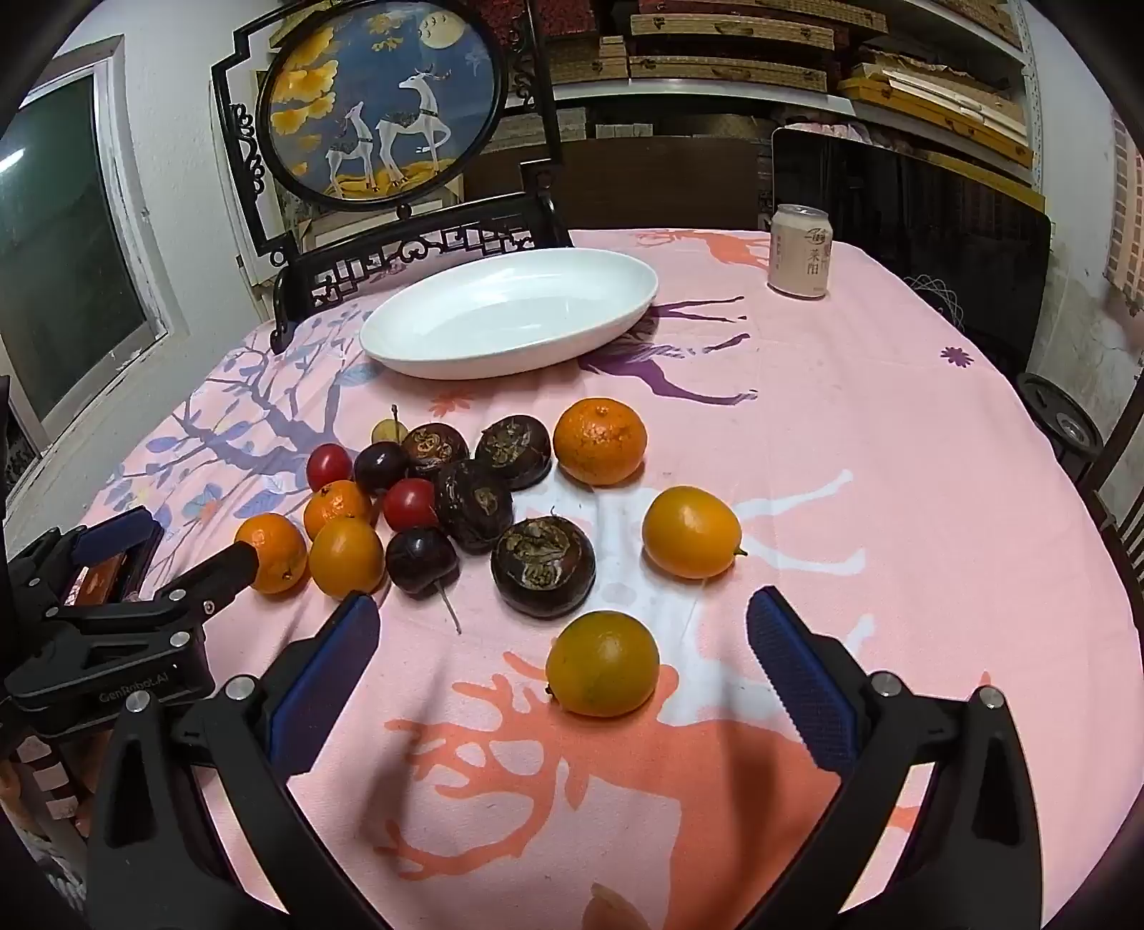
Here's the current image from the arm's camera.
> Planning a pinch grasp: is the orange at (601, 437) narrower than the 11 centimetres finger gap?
Yes
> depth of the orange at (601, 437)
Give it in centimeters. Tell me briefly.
About 20.2 centimetres from the camera.
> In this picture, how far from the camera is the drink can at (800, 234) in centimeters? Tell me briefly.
The camera is 32.8 centimetres from the drink can at (800, 234).
